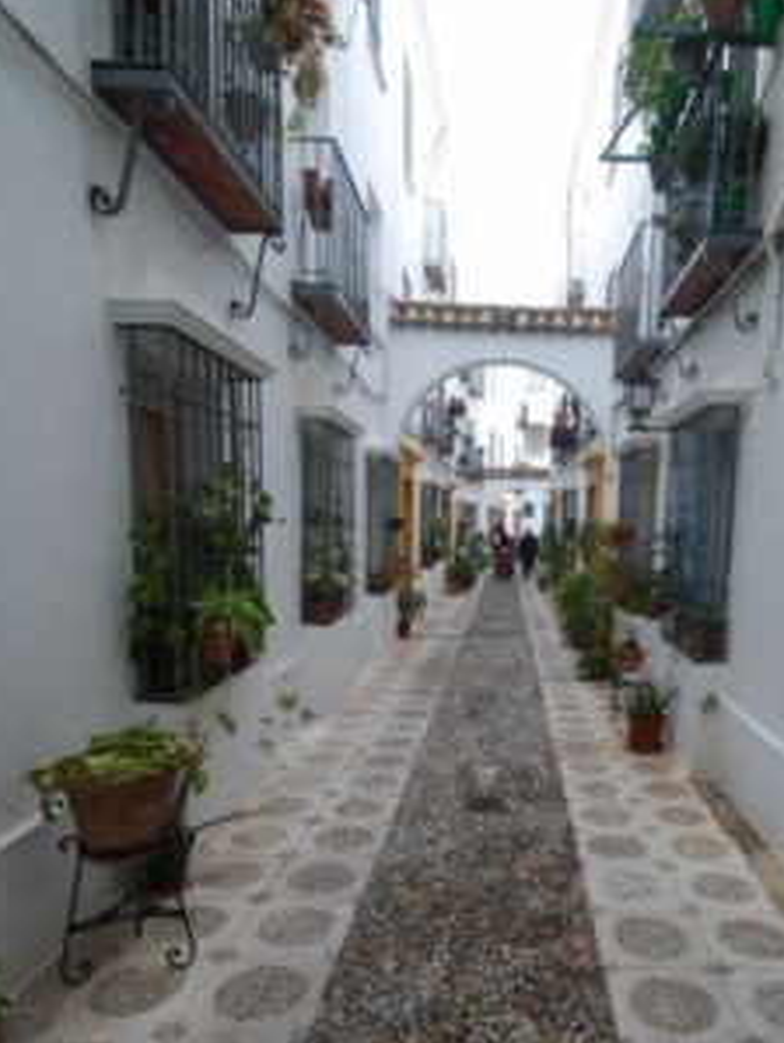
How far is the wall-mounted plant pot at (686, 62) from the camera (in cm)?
521.1
